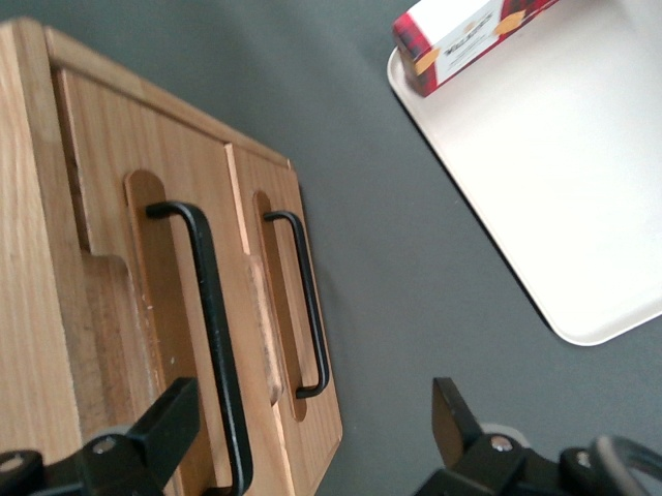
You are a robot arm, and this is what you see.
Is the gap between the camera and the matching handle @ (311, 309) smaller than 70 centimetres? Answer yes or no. yes
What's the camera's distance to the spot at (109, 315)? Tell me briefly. 18.8 centimetres.
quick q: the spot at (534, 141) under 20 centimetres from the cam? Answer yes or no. no
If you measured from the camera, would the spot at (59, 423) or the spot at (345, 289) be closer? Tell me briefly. The spot at (59, 423), it seems.
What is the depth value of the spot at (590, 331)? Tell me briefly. I'd say 41.0 centimetres.
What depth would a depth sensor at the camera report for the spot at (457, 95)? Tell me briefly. 43.4 centimetres.
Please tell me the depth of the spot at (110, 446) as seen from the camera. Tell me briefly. It's 9.6 centimetres away.
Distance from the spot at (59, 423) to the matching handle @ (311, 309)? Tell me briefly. Close to 21.4 centimetres.
